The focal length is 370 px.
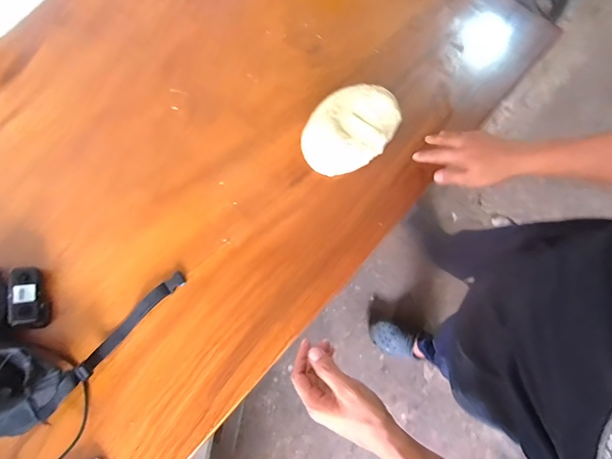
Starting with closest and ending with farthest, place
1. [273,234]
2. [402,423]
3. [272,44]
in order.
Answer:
1. [273,234]
2. [272,44]
3. [402,423]

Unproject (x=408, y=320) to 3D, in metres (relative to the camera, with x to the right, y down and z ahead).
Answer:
(0.388, 0.346, 1.410)

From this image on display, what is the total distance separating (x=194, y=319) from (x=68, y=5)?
0.715m

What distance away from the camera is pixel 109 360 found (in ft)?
2.185

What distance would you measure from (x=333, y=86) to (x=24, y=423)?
0.831 metres

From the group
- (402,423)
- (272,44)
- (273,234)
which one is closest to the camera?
(273,234)

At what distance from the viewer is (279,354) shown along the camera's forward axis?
65.9cm

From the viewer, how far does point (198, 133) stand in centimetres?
76.8

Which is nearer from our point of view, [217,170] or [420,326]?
[217,170]

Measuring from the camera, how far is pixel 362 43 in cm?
78.4

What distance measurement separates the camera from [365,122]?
0.689 m

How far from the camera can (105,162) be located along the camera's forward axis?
0.743 meters

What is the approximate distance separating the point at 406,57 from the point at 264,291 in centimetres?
56.4

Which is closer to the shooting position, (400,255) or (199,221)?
(199,221)

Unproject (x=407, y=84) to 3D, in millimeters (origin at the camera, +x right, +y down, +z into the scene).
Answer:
(211, -303, 776)

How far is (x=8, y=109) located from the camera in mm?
784

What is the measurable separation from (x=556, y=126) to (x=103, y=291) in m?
1.655

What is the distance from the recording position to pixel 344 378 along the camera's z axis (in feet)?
1.355

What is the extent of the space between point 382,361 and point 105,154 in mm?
1149

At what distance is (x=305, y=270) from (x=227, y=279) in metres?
0.146

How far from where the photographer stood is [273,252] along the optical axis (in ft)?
2.323

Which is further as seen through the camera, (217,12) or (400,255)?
(400,255)

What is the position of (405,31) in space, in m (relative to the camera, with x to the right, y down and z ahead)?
(0.211, -0.418, 0.788)
